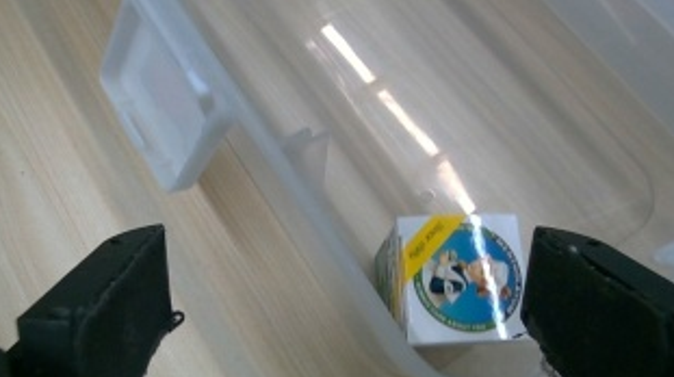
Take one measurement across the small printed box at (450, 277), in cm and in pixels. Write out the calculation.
Real span ≈ 4.5 cm
Endpoints: (446, 216), (455, 344)
Span in the image = √((455 − 446)² + (344 − 216)²) = 128 px
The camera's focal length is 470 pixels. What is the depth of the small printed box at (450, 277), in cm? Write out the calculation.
Depth = focal length × real span / span in the image = 470 × 4.5 / 128 = 16.5 cm
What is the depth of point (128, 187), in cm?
24.6
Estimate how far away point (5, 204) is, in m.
0.243
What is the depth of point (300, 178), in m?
0.245
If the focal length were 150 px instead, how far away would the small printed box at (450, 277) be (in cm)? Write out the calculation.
Depth = focal length × real span / span in the image = 150 × 4.5 / 128 = 5.3 cm
